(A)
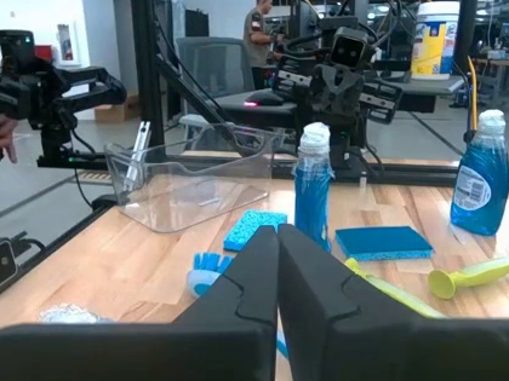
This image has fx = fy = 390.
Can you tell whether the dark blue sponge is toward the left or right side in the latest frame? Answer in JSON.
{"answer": "right"}

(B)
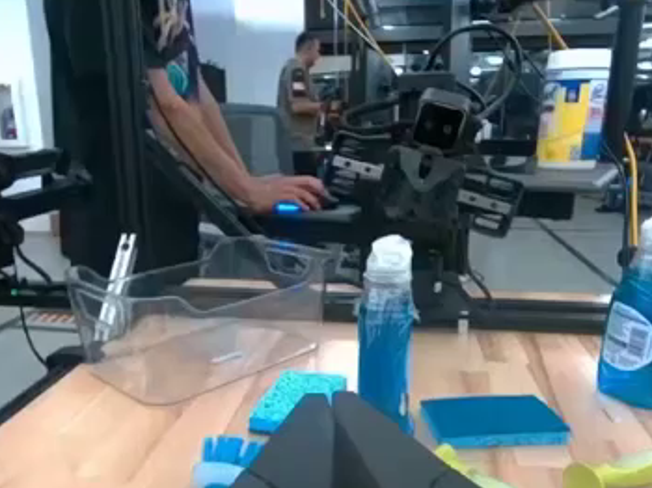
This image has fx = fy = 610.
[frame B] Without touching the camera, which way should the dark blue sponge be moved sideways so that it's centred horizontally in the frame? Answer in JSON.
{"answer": "left"}

